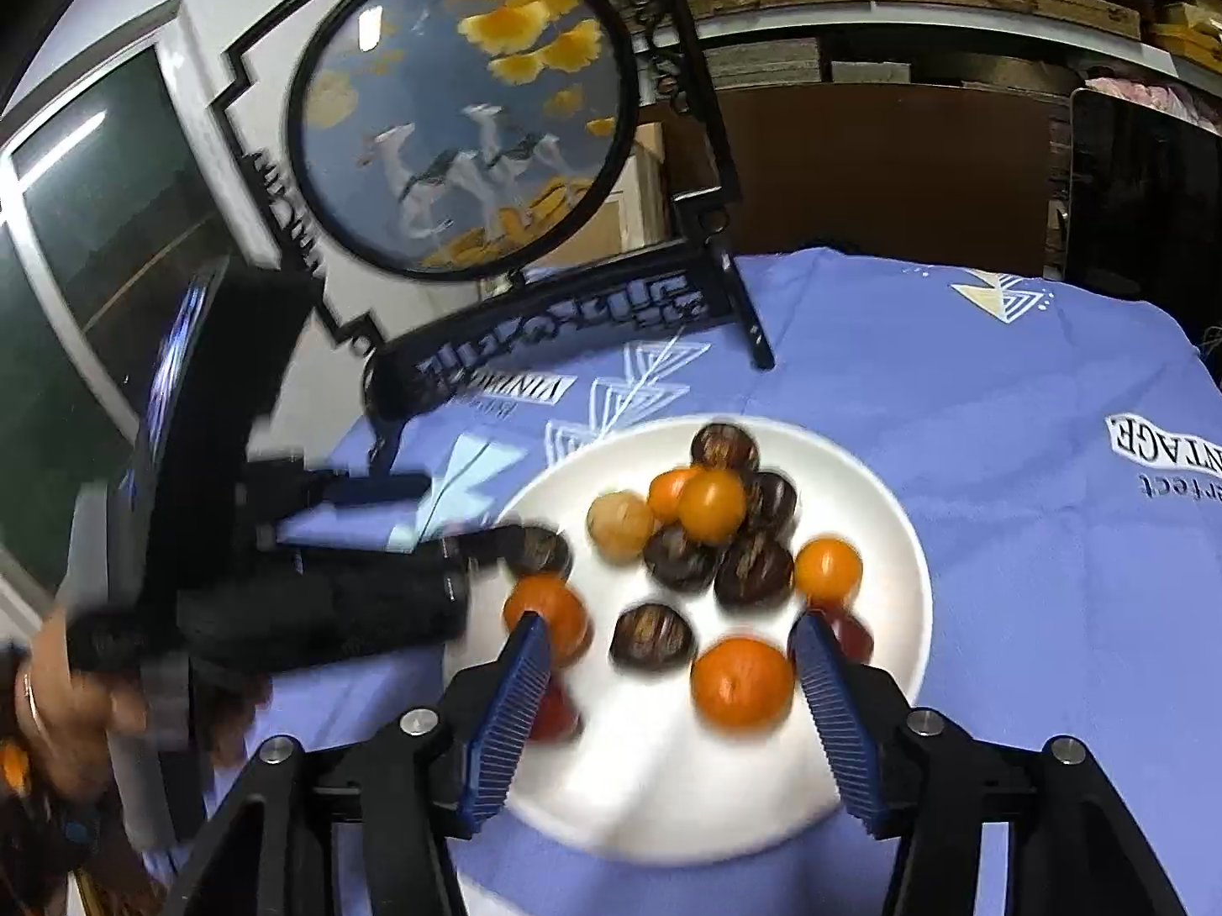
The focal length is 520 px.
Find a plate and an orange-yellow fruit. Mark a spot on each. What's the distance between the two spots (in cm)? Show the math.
Plate: pixel (892, 523), depth ≈ 25.0 cm
Orange-yellow fruit: pixel (711, 507), depth ≈ 25.9 cm
Gap in the image plane ≈ 9.4 cm
Depth gap = 25.9 − 25.0 = 0.9 cm
Total distance = √(gap in the image plane² + depth gap²) = √(9.4² + 0.9²) = 9.4 cm
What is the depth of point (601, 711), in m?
0.246
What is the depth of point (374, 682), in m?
0.293
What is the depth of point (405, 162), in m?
0.315
